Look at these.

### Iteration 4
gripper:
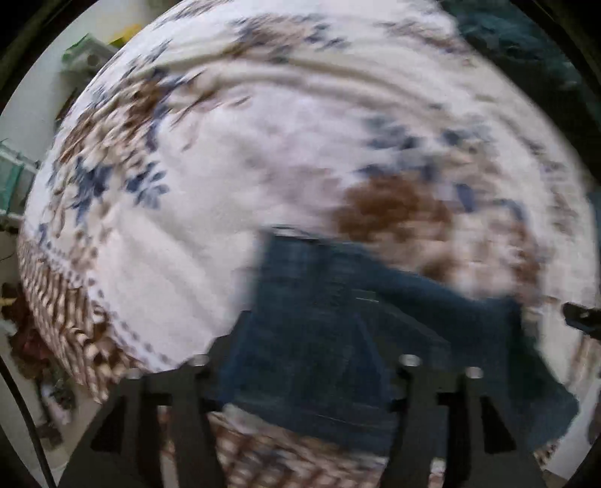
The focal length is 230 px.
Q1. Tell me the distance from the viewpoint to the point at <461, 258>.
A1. 208 millimeters


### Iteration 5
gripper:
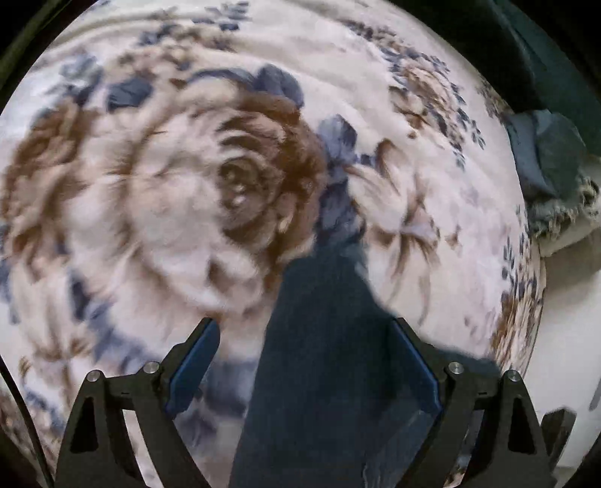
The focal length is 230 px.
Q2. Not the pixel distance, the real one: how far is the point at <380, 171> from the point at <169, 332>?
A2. 190 millimeters

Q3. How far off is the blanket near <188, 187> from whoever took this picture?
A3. 125 millimeters

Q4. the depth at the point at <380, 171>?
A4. 168 millimeters


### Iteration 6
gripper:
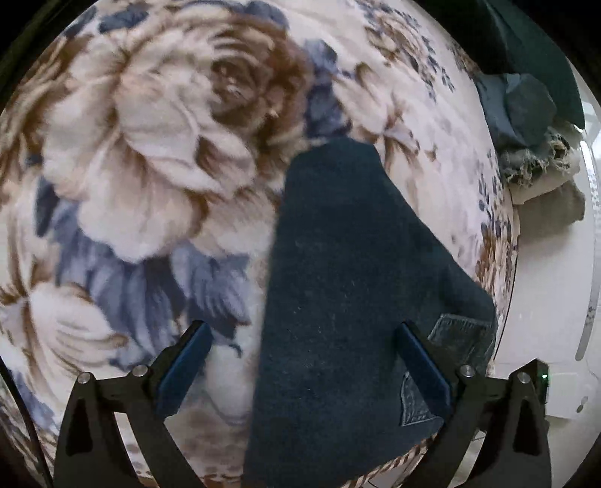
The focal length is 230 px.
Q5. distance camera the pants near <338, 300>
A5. 134 millimeters

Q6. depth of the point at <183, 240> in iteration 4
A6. 213 millimeters

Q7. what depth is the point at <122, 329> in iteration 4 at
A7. 192 millimeters

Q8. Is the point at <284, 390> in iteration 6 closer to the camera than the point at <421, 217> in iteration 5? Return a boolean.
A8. True

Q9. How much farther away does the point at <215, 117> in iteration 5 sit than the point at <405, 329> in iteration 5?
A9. 28 millimeters

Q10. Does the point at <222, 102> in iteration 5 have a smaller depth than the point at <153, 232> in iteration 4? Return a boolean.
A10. True

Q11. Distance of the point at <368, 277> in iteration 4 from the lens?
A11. 182 millimeters

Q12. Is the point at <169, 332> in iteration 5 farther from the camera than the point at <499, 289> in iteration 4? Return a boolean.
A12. False

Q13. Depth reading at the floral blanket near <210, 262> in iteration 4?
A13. 210 millimeters

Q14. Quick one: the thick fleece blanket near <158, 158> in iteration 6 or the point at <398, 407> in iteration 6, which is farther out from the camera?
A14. The point at <398, 407> in iteration 6

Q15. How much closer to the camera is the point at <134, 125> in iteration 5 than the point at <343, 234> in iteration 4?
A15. 101 millimeters

